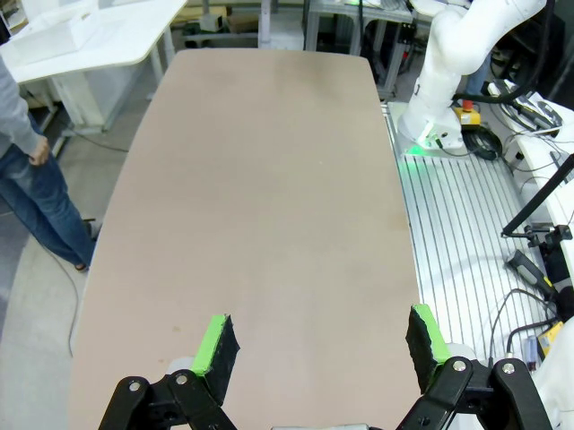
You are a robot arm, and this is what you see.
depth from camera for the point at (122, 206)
60.3 centimetres
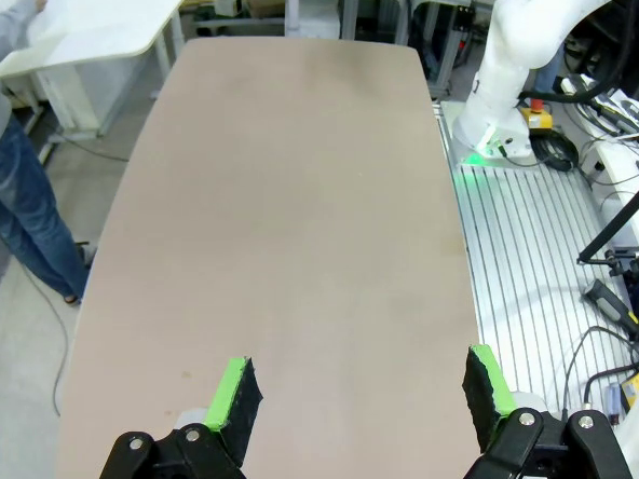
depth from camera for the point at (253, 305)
54.2 centimetres
